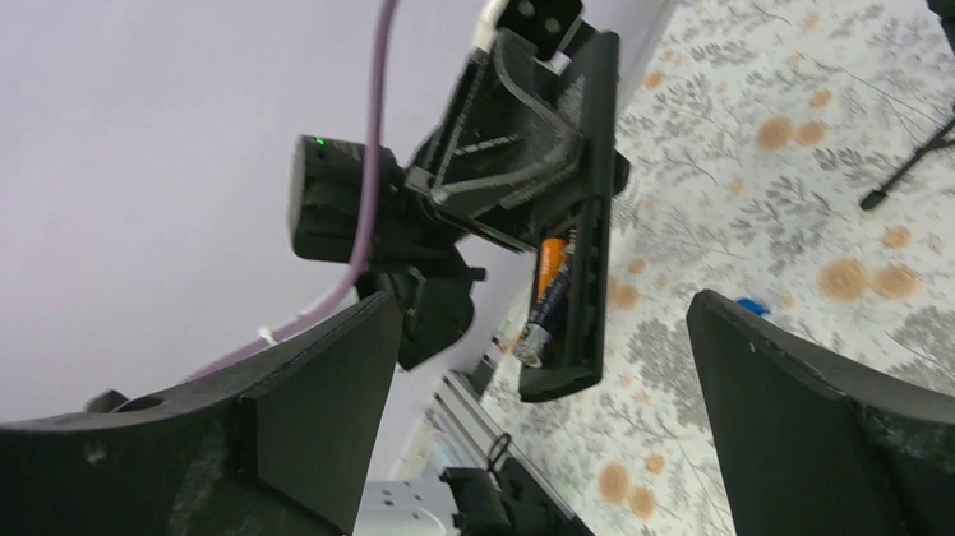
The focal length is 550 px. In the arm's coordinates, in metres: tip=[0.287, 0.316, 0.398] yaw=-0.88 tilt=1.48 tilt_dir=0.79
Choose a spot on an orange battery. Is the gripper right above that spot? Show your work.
Orange battery: pixel (550, 260)
Spot straight below the gripper: (588, 322)
Gap right in the image ≈ -0.019 m
Gap up in the image ≈ 0.030 m
Image right, in the arm's axes = (cos(yaw), sin(yaw)) = (cos(-0.88), sin(-0.88)) = (0.637, -0.771)
Image up, in the arm's axes = (-sin(yaw), cos(yaw)) = (0.771, 0.637)
Move = gap right · image right + gap up · image up = -0.019 · (0.637, -0.771) + 0.030 · (0.771, 0.637) = (0.011, 0.034) m
Target = tip + move = (0.287, 0.316) + (0.011, 0.034) = (0.298, 0.350) m
Distance to move = √(0.011² + 0.034²) = 0.036 m
Lined up (within 0.02 m)? 0.036 ≥ 0.02, so no
